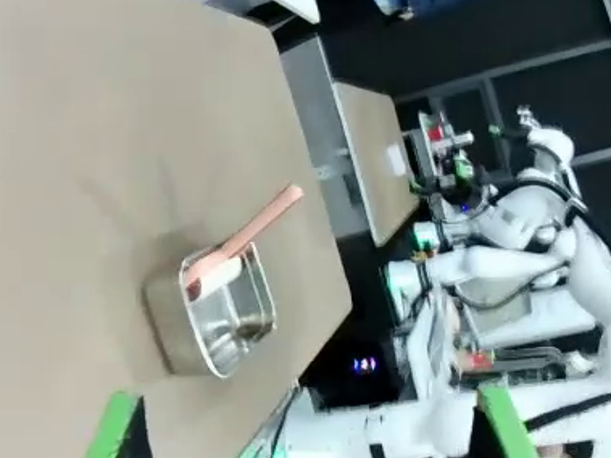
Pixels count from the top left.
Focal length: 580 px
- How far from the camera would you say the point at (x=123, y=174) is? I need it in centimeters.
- About 58.5 cm.
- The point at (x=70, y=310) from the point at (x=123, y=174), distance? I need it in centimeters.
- About 17.1 cm.
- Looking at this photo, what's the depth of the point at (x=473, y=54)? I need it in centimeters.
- About 386.5 cm.
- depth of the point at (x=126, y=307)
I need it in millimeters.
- About 538 mm.
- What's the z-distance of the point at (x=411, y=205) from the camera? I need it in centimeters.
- About 268.6 cm.
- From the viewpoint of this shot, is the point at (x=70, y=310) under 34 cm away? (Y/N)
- N.
